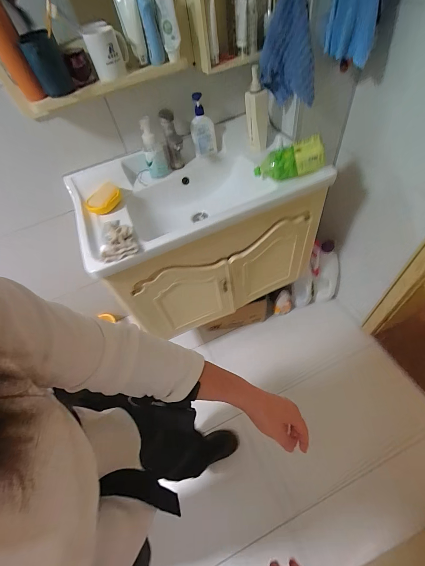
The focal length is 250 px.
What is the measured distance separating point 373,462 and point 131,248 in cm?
130.2

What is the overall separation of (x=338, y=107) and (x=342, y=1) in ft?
0.871

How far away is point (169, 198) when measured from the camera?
101.2 centimetres

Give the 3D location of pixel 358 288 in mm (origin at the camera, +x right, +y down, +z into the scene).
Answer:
(778, 30, 1348)

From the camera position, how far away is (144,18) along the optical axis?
782 mm

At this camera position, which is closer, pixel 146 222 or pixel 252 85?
pixel 252 85

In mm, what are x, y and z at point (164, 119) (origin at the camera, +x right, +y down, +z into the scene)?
(-167, -564, 876)

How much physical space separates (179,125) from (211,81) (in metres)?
0.177

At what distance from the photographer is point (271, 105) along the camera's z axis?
904 millimetres

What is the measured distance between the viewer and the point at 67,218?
1035 millimetres

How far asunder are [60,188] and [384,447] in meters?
1.710

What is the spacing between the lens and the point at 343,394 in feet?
4.249

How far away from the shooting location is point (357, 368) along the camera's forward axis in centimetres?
131.5

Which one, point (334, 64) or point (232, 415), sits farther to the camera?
point (232, 415)

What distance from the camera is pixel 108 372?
1.129ft

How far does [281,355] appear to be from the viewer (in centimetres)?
148.6

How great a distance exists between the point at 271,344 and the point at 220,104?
123.5 centimetres

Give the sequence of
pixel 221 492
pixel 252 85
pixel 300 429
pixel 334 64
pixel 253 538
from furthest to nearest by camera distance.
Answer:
1. pixel 221 492
2. pixel 253 538
3. pixel 252 85
4. pixel 334 64
5. pixel 300 429

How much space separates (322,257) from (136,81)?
3.599 ft

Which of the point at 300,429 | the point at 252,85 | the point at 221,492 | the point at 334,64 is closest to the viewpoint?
the point at 300,429

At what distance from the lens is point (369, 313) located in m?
1.275

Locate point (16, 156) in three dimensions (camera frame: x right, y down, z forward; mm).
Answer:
(-645, -417, 837)

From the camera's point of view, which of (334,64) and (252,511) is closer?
(334,64)
